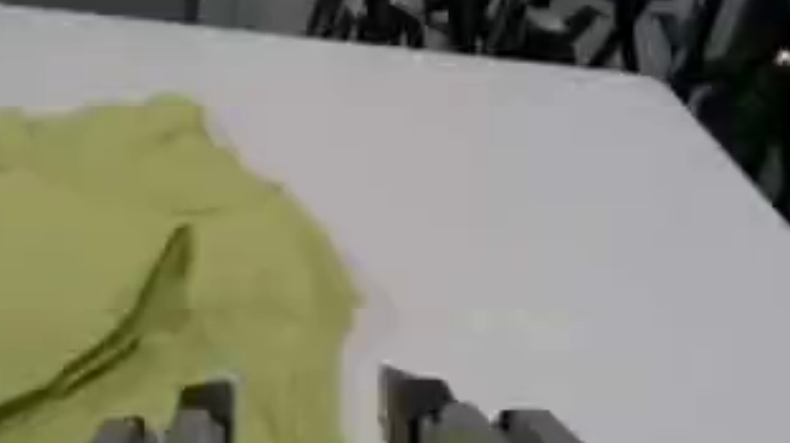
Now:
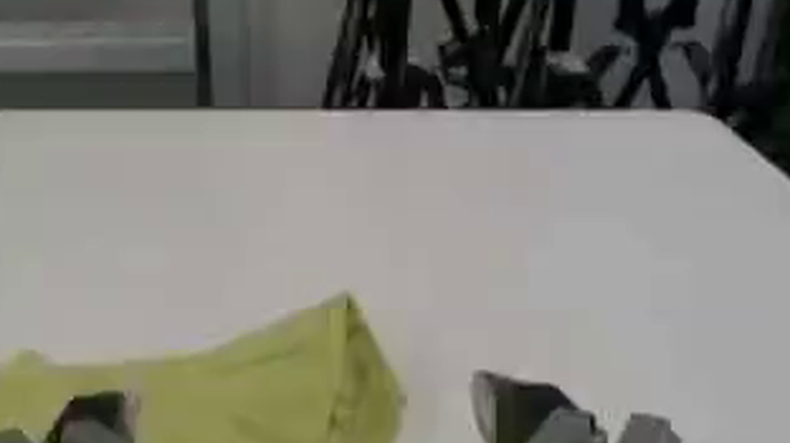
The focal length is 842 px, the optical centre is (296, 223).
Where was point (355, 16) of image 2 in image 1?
out of view
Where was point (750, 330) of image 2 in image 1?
[653, 272]
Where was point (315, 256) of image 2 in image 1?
[276, 169]
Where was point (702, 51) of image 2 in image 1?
[676, 23]
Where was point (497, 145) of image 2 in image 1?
[459, 88]
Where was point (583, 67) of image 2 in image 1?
[562, 25]
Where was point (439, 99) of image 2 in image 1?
[417, 40]
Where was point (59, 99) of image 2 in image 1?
[45, 2]
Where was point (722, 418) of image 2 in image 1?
[612, 340]
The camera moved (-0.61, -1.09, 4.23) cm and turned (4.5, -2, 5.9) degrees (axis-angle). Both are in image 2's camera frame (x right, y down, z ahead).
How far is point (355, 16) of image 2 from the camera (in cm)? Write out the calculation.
In image 1: out of view, so can't triangulate
Estimated depth ≈ 119.4 cm
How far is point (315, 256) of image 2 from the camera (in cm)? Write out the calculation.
In image 1: (276, 169)
Lens distortion: small
Without the rotation = (276, 169) rotated by (-4.5, 2, -5.9) degrees = (303, 236)
Shift in y = 236 - 256 = -20 px
Pixels from centre = 236 - 223 = 13 px
Depth = (focal length · move down - pixels from centre · move ahead) / shift = (842 · (-1.09) - 13 · 4.23) / (-20) = (-917.78 - 54.99) / (-20) = -972.77 / (-20) = 48.6 cm
